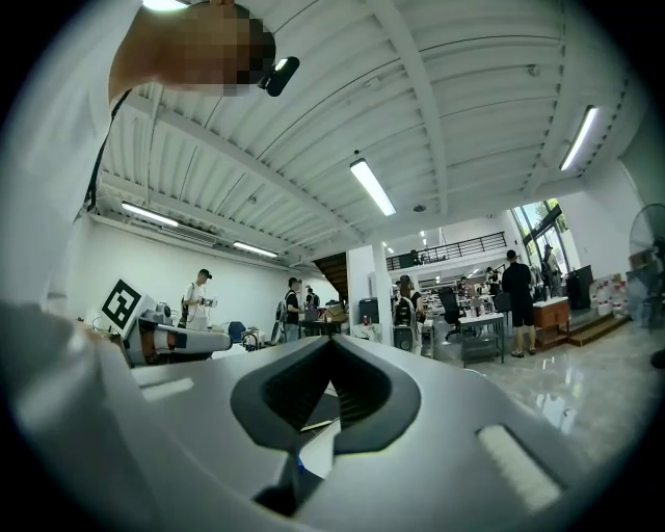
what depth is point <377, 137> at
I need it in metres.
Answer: 1.448 m.
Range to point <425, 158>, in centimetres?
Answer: 166.0 cm.
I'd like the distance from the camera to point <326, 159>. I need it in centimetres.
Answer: 175.8 cm.
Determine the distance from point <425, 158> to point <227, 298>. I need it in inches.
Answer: 211.8 in.
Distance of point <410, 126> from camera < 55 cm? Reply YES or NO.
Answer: NO.
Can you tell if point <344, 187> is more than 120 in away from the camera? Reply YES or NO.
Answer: NO.
